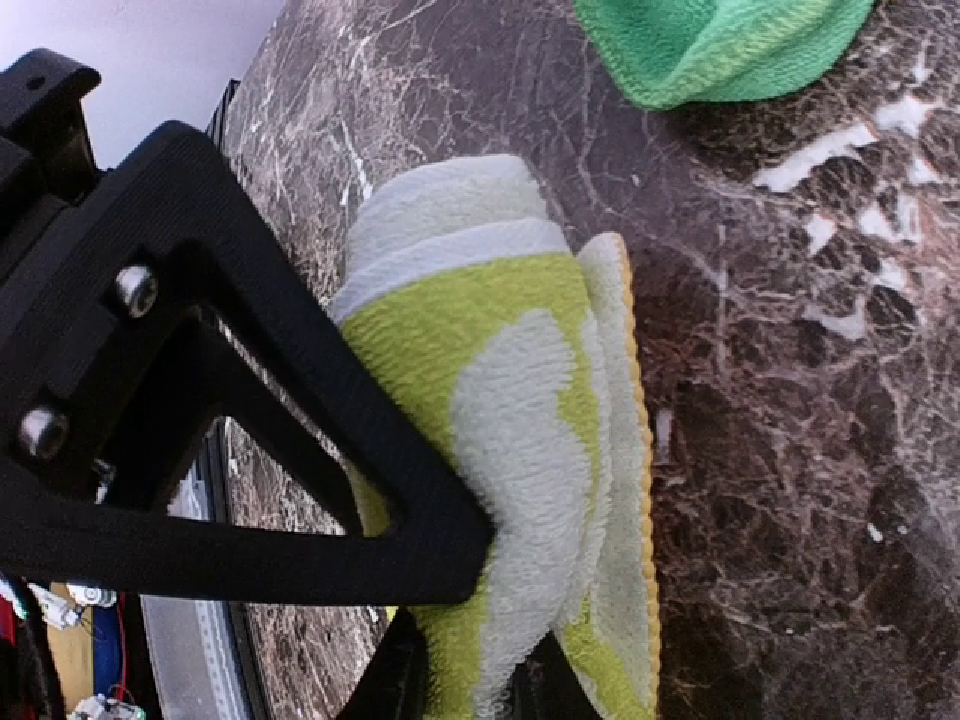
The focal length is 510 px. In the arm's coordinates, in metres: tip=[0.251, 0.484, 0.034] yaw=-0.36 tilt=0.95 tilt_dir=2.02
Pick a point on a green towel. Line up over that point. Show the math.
Green towel: at (708, 36)
Spot straight below the gripper: (547, 593)
Error right in the image ≈ 0.058 m
Error up in the image ≈ 0.101 m
Image right, in the arm's axes = (cos(yaw), sin(yaw)) = (cos(-0.36), sin(-0.36)) = (0.936, -0.352)
Image up, in the arm's axes = (-sin(yaw), cos(yaw)) = (0.352, 0.936)
Move = error right × image right + error up × image up = 0.058 × (0.936, -0.352) + 0.101 × (0.352, 0.936) = (0.090, 0.074) m
Goal = tip + move = (0.251, 0.484) + (0.090, 0.074) = (0.341, 0.558) m
Length of the move = √(0.090² + 0.074²) = 0.117 m
Lined up before the move (within 0.02 m)? 0.117 ≥ 0.02, so no
